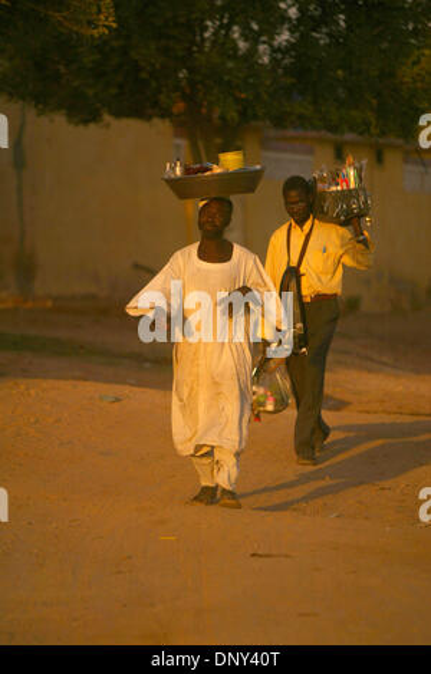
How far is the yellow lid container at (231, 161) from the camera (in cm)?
1354.7
